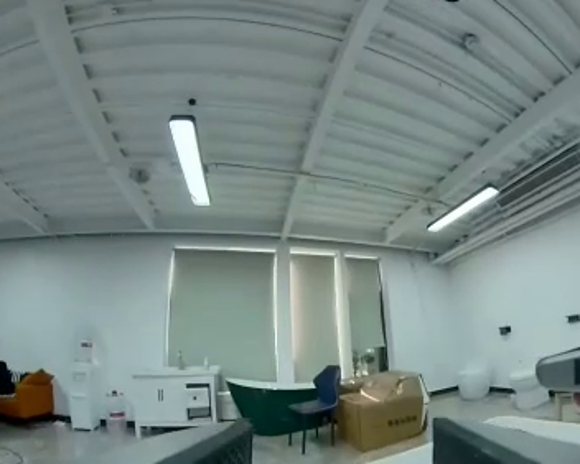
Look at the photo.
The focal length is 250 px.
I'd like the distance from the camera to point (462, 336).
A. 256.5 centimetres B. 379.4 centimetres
B
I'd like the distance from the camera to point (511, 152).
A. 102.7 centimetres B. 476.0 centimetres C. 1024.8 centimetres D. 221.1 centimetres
D
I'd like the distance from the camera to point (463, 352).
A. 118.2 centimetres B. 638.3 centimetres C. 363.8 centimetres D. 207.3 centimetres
C
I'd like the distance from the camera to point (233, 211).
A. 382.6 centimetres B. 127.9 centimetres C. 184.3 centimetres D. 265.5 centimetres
A
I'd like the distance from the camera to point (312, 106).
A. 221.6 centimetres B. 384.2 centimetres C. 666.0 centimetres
A
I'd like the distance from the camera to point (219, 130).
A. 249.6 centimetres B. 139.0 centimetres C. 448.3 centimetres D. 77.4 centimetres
A
